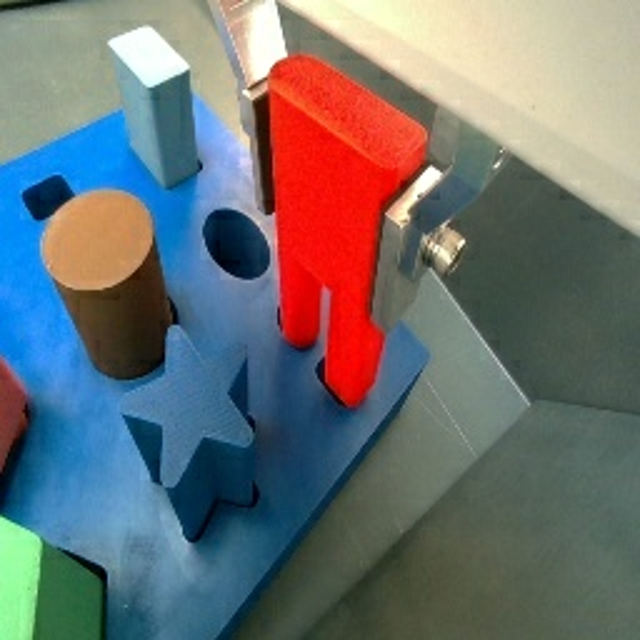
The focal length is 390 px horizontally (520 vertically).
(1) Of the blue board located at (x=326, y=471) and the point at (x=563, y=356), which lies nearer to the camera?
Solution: the blue board located at (x=326, y=471)
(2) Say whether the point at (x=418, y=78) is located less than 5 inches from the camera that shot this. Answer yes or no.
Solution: yes
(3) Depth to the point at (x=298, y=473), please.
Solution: about 17.1 centimeters
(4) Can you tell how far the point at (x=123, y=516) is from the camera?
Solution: about 15.4 centimeters
